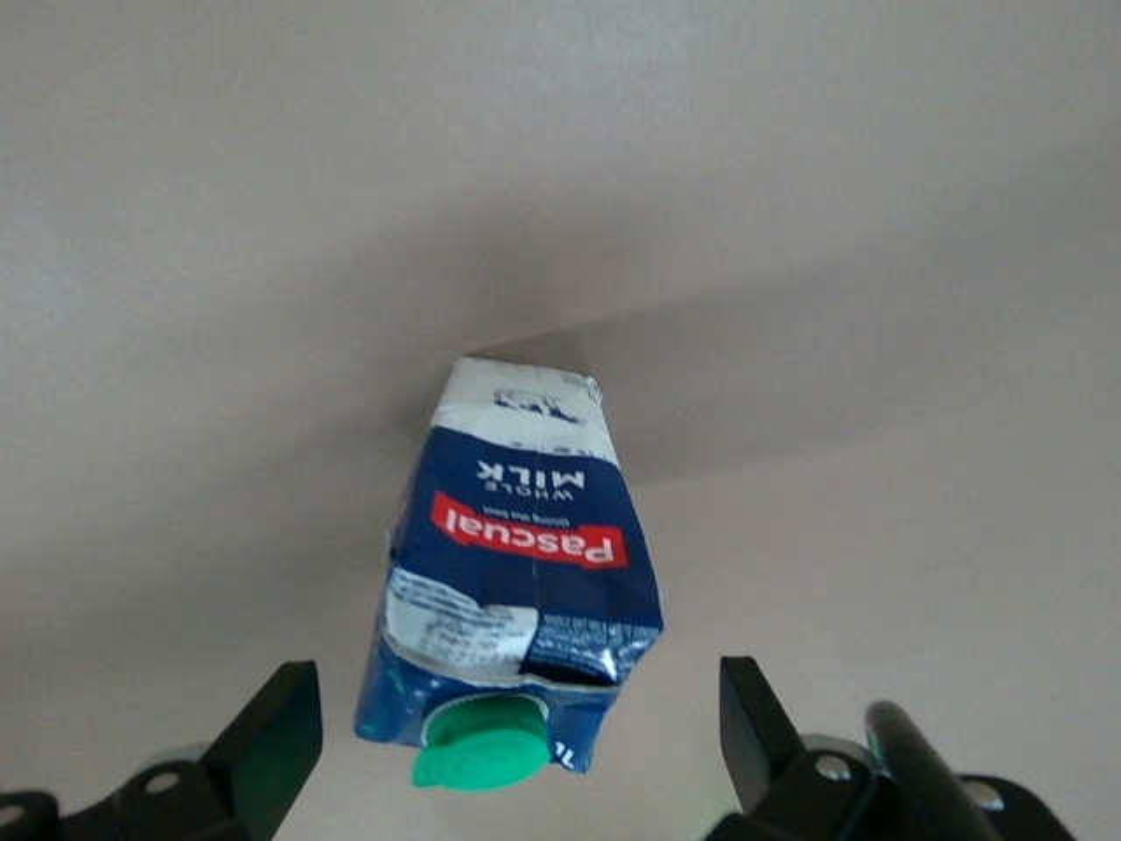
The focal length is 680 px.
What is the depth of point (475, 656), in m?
0.163
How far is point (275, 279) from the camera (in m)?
0.331
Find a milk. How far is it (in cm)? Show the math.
Pixel: (519, 561)
Edge pixels: (389, 557), (660, 614)
Apparent size = √((660 − 389)² + (614 − 557)²) = 277 px
Real size ≈ 7.0 cm
Depth = focal length × real size ÷ apparent size = 680 × 7.0 ÷ 277 = 17.2 cm
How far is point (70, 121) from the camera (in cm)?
30.3
